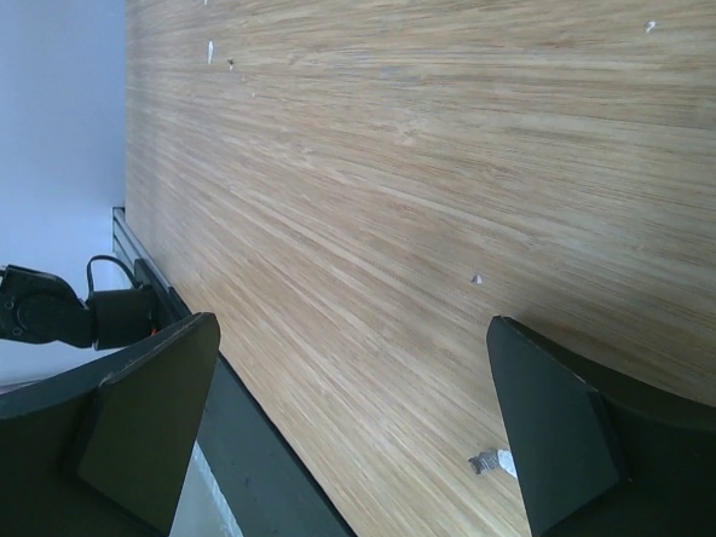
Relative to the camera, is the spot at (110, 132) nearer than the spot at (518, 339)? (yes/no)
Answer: no
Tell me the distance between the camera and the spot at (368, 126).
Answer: 0.20 m
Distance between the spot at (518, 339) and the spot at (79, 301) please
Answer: 0.46 m
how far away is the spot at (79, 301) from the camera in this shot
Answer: 0.46 m
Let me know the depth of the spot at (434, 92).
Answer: 0.17 m
